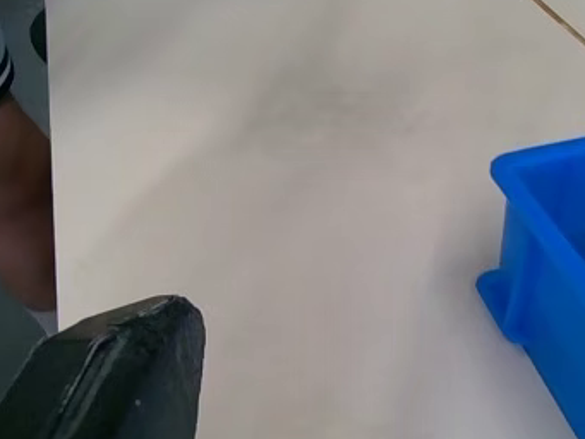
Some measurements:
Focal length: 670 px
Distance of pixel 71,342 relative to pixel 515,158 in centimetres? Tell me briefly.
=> Best guess: 23.5 centimeters.
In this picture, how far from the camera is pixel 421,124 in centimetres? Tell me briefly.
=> Roughly 46.3 centimeters from the viewpoint.
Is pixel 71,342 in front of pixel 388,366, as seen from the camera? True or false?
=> true
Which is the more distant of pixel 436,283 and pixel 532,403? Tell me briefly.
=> Pixel 436,283 lies farther out.
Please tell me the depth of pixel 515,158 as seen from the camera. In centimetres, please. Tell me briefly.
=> It's about 27.5 centimeters away.
